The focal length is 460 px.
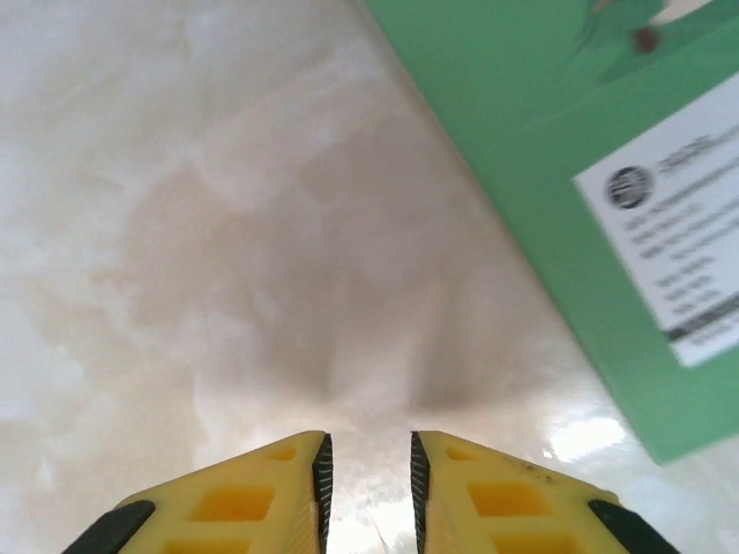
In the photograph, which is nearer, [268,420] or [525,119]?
[525,119]

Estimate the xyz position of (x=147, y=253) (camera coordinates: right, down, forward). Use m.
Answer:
(-0.050, -0.006, 0.101)

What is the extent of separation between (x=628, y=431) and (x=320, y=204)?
3.38 inches

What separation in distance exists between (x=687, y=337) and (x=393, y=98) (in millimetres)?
72

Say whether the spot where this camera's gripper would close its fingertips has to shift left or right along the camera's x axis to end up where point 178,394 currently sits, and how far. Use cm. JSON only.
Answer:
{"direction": "left", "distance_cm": 4.6}

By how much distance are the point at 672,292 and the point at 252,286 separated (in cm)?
8.3

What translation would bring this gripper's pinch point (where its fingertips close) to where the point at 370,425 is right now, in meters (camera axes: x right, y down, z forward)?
(-0.001, -0.002, 0.013)

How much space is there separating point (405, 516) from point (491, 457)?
0.153ft

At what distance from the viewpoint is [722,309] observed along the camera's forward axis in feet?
0.269

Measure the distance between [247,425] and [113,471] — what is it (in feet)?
0.128

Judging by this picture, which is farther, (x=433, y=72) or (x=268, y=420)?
(x=268, y=420)

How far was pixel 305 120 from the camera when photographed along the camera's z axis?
0.302 ft

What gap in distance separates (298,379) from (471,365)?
40mm

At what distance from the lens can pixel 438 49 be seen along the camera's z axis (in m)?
0.077

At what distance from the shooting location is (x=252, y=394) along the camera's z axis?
0.351ft

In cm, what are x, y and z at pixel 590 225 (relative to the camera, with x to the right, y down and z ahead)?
(4.0, -1.0, 8.1)

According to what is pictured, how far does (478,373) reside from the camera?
0.334ft

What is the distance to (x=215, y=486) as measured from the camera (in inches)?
2.77

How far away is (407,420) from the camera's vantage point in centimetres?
10.6

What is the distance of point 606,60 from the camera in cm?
7.3

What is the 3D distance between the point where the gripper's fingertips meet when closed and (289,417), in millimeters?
25

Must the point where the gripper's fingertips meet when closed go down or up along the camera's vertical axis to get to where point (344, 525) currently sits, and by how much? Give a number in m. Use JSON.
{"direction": "down", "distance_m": 0.026}

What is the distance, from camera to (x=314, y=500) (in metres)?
0.084

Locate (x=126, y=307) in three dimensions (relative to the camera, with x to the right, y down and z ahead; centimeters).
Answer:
(-5.6, 0.6, 10.4)
